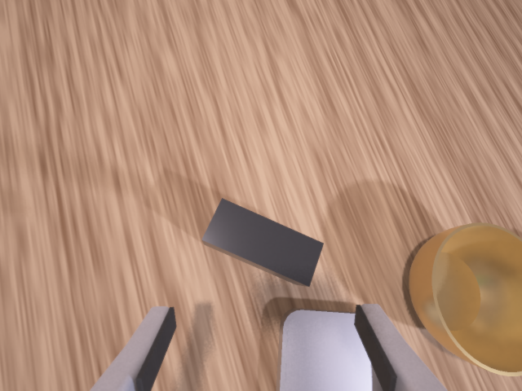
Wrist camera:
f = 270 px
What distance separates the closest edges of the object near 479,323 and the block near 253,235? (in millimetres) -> 77
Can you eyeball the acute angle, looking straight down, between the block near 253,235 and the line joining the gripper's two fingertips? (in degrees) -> 23
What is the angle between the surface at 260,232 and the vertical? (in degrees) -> 90
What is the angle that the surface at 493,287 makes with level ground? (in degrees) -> 54
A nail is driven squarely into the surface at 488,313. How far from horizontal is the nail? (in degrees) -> 43
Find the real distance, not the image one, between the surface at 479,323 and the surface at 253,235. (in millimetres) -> 215
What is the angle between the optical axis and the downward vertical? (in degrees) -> 18
